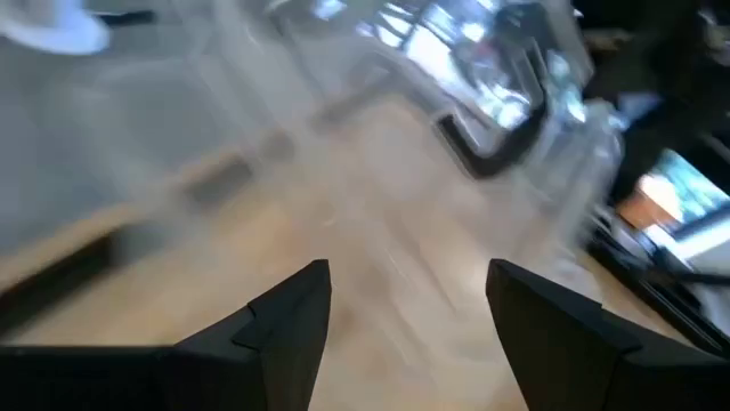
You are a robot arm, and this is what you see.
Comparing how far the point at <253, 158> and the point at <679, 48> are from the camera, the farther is the point at <253, 158>.
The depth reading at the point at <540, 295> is 7.7cm.
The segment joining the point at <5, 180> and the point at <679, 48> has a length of 43.9cm.
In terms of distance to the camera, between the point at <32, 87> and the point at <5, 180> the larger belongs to the point at <32, 87>.
